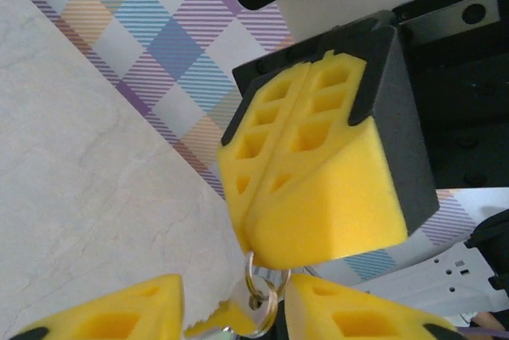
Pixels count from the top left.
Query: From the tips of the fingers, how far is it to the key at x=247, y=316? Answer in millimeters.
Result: I estimate 8 millimeters.
